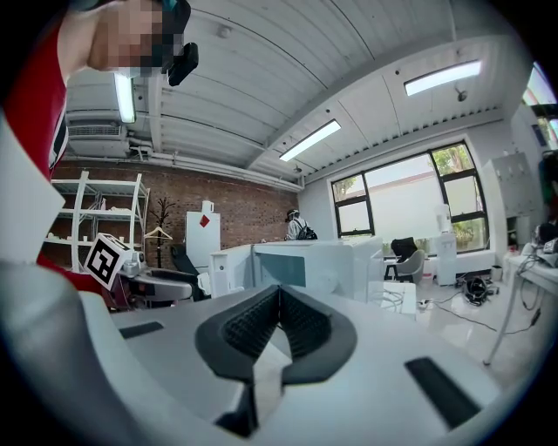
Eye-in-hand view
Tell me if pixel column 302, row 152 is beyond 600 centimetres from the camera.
no
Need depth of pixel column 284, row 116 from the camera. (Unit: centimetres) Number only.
171
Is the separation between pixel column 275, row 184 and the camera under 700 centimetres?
yes
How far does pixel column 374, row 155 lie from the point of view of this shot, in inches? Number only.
91
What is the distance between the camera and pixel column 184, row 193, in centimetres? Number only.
219
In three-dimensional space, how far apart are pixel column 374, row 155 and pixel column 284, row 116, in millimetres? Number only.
2082
